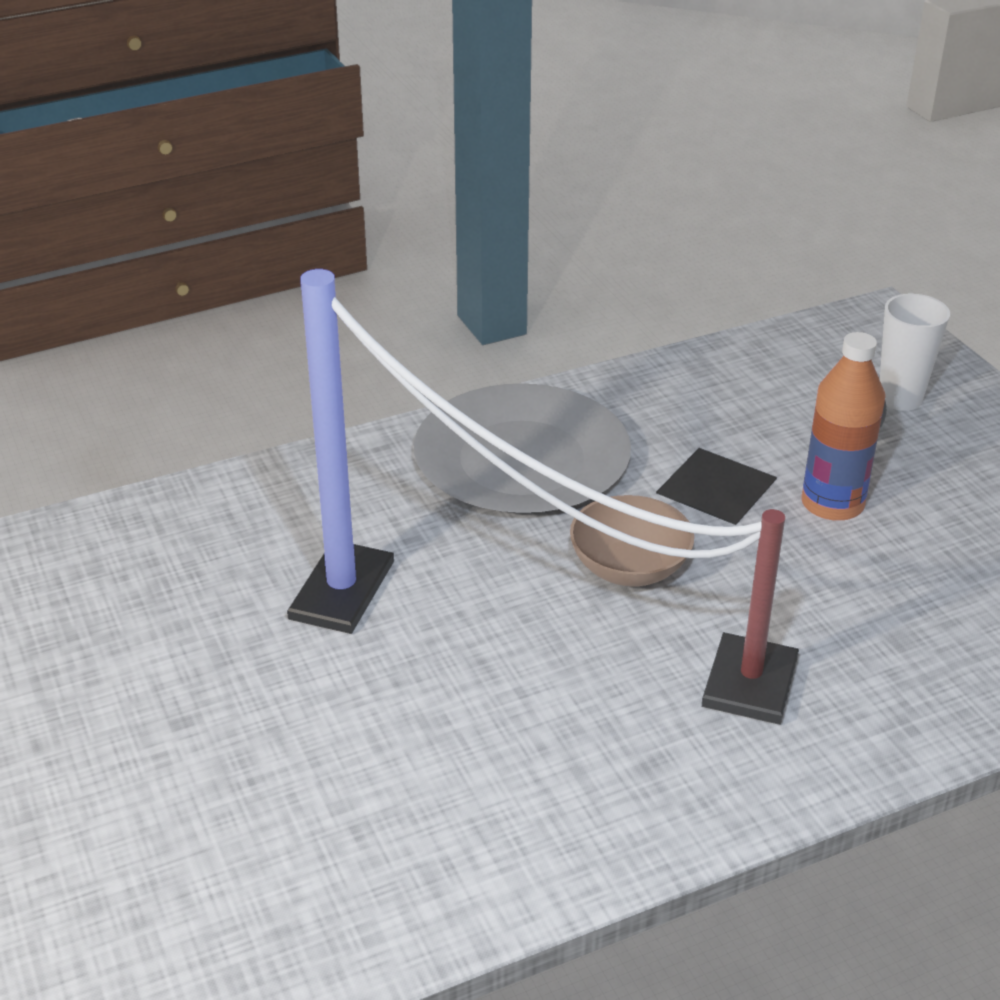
distance camera to the bowl @ (626, 557):
1.5 meters
distance from camera to the spot at pixel (287, 192):
3.4 meters
camera range to the plate @ (536, 431):
1.7 meters
front-most of the spot at pixel (469, 385), the cup @ (910, 347):
The cup @ (910, 347)
Euclidean distance the cup @ (910, 347) to the spot at pixel (469, 385):
1.6 meters
camera depth of the spot at pixel (864, 434):
1.5 meters
further back: the spot at pixel (558, 891) or the spot at pixel (837, 443):
The spot at pixel (837, 443)
depth of the spot at pixel (537, 366):
3.3 meters
